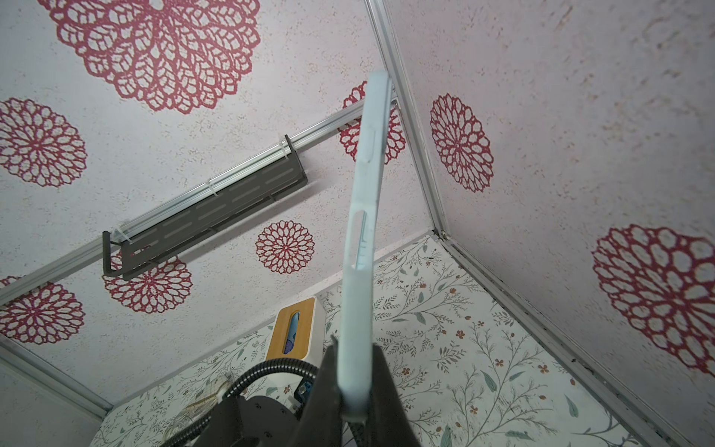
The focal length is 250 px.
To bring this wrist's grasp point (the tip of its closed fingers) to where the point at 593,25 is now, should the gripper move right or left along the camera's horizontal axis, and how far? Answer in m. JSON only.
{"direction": "right", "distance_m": 0.215}

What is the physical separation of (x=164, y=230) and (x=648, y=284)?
33.85 inches

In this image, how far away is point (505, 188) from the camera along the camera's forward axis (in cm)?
45.0

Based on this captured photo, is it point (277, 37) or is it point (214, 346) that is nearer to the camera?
point (277, 37)

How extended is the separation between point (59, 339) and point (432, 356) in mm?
991

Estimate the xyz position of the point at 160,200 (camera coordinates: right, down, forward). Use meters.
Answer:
(-0.488, -0.039, 0.622)

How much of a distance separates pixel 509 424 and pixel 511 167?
36.6cm

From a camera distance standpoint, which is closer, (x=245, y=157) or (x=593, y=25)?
(x=593, y=25)

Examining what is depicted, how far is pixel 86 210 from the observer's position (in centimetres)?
59.3

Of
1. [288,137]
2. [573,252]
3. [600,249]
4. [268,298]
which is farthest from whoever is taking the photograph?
[268,298]

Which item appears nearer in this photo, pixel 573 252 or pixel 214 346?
pixel 573 252

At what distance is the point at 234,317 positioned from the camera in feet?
2.606

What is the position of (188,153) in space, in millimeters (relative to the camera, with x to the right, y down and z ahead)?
(-402, -143, 601)

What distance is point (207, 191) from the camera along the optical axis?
0.613 metres

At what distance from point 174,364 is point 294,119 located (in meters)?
0.817

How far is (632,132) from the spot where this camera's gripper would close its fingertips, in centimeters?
32.1

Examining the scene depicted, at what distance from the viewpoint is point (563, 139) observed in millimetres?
303

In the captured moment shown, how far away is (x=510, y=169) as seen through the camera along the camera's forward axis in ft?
1.368

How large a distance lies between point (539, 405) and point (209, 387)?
69.3cm

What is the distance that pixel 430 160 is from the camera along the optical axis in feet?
2.295

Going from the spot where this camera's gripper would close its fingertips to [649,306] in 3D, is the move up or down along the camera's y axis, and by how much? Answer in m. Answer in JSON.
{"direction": "down", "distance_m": 0.048}

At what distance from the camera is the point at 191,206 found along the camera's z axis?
0.619 m

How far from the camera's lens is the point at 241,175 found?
2.033 feet

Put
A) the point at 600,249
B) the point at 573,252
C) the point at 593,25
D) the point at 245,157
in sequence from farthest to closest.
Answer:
the point at 245,157
the point at 573,252
the point at 600,249
the point at 593,25

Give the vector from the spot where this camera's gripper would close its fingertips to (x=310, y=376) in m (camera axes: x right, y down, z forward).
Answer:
(-0.048, 0.112, 0.176)

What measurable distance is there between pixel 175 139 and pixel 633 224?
809 millimetres

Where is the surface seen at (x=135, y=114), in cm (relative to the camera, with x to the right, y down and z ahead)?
(-48.6, -21.1, 55.0)
